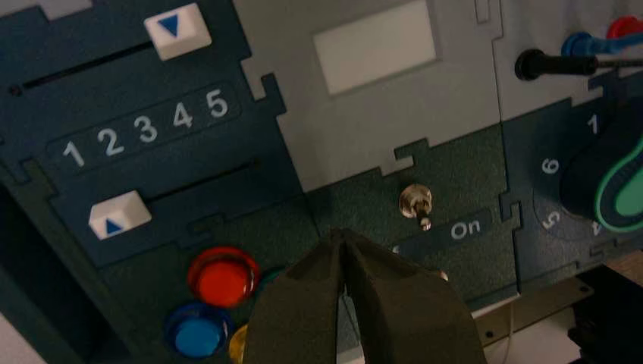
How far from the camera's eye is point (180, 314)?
15.7 cm

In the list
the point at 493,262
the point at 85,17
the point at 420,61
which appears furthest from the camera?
the point at 493,262

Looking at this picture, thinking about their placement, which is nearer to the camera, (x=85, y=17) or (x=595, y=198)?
(x=85, y=17)

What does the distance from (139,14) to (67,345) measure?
0.511 feet

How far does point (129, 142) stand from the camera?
0.130m

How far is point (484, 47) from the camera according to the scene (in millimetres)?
140

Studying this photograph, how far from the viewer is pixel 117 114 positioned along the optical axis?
12.6cm

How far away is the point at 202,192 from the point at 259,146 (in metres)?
0.032

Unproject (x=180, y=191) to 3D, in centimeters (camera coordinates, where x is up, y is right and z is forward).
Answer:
(-0.4, -6.0, 14.0)

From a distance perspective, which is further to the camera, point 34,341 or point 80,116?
point 34,341

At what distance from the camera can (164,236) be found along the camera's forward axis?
0.145 meters

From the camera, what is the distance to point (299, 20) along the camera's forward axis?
4.95 inches

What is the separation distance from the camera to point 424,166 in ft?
0.506

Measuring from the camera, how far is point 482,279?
0.183 m

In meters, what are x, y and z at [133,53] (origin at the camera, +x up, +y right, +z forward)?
(0.048, -0.069, 0.120)

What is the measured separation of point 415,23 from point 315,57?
44mm

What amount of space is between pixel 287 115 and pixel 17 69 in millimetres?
97

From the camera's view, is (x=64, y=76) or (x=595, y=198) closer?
(x=64, y=76)

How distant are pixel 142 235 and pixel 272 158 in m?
0.067

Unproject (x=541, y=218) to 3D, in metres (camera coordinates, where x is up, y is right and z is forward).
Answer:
(-0.020, 0.118, 0.175)

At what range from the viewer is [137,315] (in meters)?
0.157

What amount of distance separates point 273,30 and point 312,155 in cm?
5.2

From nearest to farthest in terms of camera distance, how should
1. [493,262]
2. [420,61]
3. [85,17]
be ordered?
1. [85,17]
2. [420,61]
3. [493,262]
